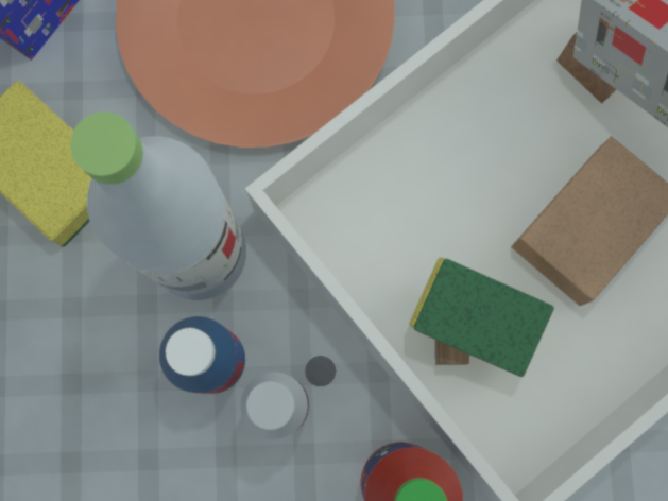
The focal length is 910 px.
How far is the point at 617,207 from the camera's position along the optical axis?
67.1 cm

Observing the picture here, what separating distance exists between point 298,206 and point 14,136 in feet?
0.737

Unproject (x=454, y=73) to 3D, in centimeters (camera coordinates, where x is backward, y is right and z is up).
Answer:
(-72.7, 9.6, 14.1)

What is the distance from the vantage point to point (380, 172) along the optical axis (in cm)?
71.3

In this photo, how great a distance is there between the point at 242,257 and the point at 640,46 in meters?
0.316

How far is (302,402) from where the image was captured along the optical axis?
60.0 centimetres

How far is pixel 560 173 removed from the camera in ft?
2.341

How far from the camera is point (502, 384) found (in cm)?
68.6

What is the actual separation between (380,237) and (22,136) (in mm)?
285

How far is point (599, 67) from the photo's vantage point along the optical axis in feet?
2.180

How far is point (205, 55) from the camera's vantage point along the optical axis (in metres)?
0.728

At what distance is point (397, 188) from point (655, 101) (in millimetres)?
197

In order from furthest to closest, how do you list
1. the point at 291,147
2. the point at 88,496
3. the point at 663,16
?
the point at 291,147, the point at 88,496, the point at 663,16

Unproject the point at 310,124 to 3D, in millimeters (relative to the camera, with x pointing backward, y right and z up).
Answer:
(-707, -18, 98)

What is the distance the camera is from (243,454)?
0.680m

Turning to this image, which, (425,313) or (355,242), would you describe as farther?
(355,242)

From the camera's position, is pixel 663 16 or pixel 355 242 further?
pixel 355 242
